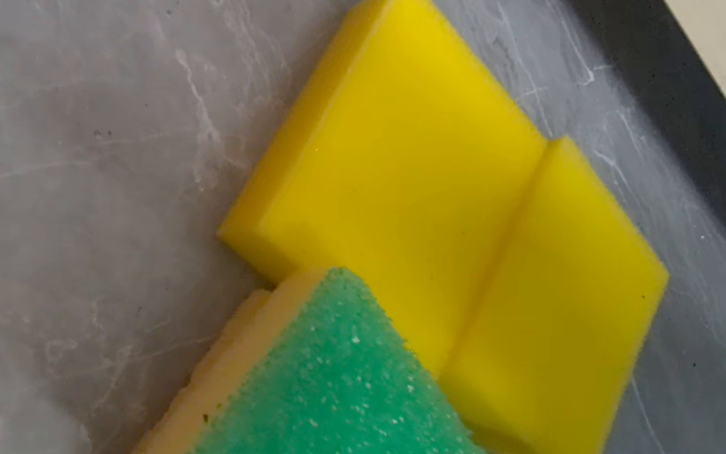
> What's farther from the viewpoint: the spot at (391, 160) or the spot at (129, 267)?
spot at (391, 160)
> What's the camera's distance to the spot at (586, 131) (cm)? Leave out the unit.
27.3
> Depth of the spot at (424, 224) from the viewer (cm)? Leave out the unit.
17.7
> Of the spot at (657, 436) and the spot at (179, 347), which has the smaller depth?
spot at (179, 347)
> distance from camera to the spot at (352, 253) (cm)? Leave out the unit.
16.1
